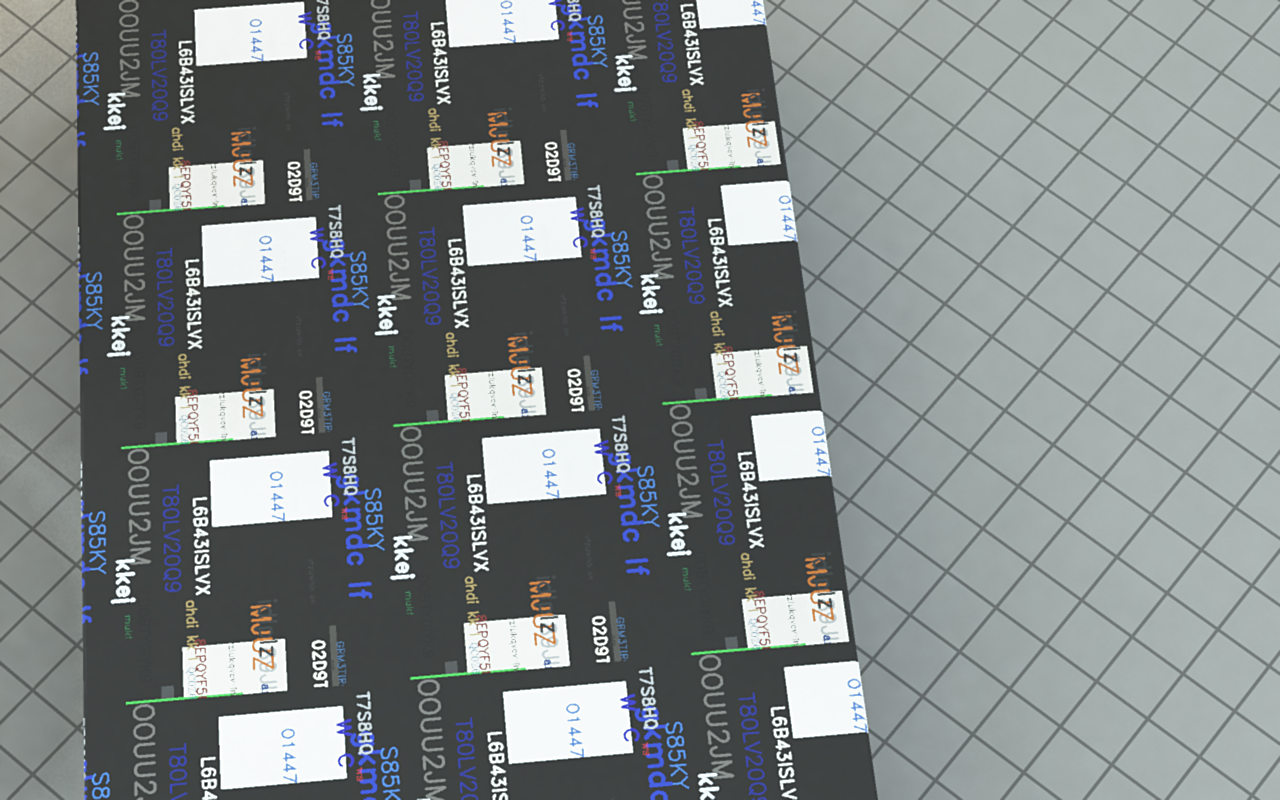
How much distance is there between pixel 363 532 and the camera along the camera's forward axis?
22.46 inches

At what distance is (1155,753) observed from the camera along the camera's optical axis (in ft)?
2.027

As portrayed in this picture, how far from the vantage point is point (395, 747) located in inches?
21.64

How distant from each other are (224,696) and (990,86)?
0.855 ft

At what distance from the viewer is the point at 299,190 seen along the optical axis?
0.607 m

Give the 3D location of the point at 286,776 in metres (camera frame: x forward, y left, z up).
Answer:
(0.547, 0.069, -0.074)

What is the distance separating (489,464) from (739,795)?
88 millimetres

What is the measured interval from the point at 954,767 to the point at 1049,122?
0.171m

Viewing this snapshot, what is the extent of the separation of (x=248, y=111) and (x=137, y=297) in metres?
0.051

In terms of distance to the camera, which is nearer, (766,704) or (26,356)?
(766,704)

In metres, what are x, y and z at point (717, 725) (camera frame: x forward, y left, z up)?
(0.553, -0.015, -0.065)

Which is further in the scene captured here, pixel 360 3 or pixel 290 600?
pixel 360 3

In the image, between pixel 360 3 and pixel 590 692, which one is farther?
pixel 360 3

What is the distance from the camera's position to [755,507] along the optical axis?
22.62 inches

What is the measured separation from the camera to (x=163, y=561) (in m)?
0.567

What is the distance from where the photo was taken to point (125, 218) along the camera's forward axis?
603mm

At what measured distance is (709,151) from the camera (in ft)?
2.011

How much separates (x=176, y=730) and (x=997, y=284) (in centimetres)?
23.4

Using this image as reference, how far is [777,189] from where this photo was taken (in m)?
0.609

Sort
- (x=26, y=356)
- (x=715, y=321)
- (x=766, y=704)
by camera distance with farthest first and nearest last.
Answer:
(x=26, y=356)
(x=715, y=321)
(x=766, y=704)

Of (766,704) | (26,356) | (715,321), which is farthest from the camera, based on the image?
(26,356)

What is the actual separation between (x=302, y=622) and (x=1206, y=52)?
286 mm

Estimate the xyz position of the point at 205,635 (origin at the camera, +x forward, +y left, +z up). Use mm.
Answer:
(560, 87, -47)
